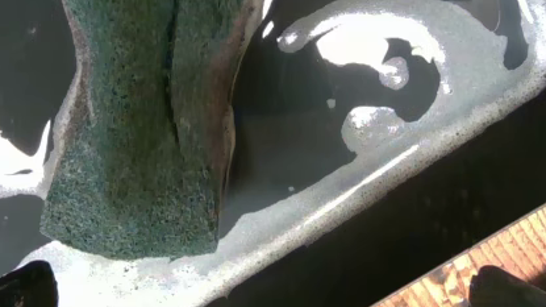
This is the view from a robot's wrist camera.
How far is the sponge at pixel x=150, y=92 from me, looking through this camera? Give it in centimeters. 11 cm
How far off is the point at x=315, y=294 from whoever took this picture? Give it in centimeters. 15 cm
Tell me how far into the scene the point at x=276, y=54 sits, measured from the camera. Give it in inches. 5 in
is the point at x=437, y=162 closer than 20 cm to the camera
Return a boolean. true
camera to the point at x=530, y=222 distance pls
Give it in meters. 0.19 m
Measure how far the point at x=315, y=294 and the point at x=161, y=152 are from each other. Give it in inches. 3 in
